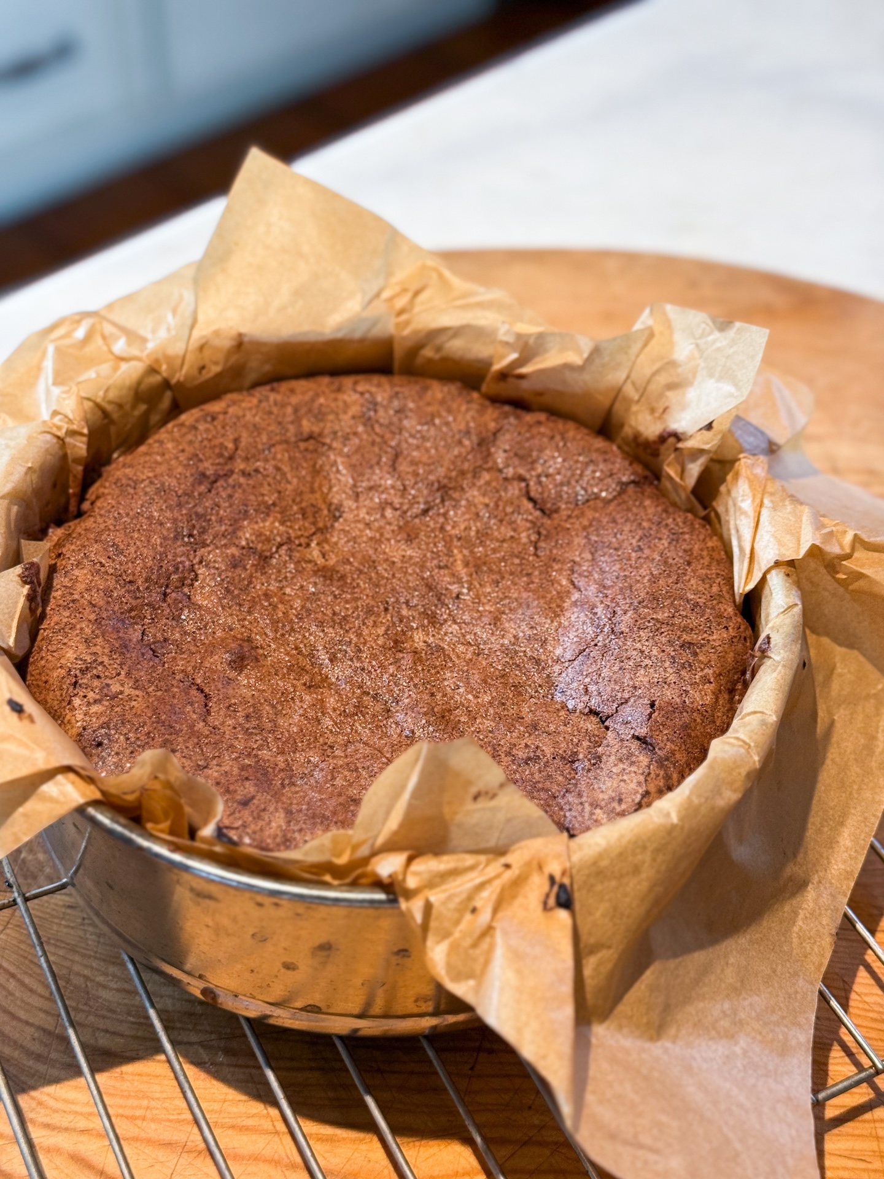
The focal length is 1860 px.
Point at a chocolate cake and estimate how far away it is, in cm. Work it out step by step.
Position in the image: (387, 605)
Edge pixels: (51, 587), (746, 629)
Size in the image = sqrt((746 - 51)**2 + (629 - 587)**2) = 696 px
True size ~ 19.5 cm
Depth = focal length * true size / size in the image = 1860 * 19.5 / 696 = 52.1 cm
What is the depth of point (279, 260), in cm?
57.1
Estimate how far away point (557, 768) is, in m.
0.48
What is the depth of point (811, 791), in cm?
50.8
